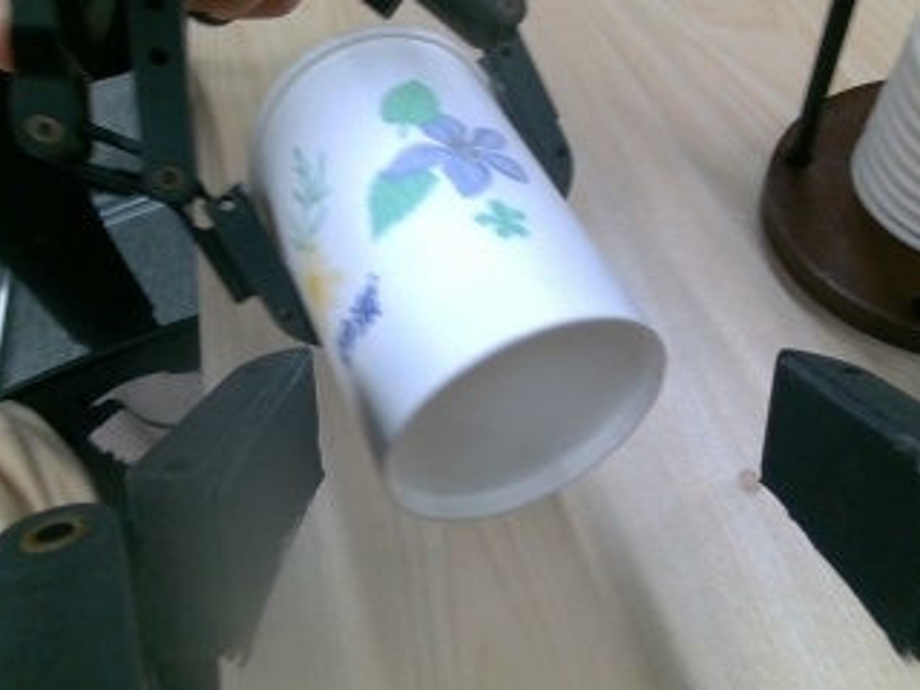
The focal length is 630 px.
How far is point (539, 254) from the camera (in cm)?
9.7
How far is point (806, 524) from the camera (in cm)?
8.9
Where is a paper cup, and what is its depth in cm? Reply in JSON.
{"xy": [495, 352], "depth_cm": 8.8}
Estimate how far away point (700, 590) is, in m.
0.16
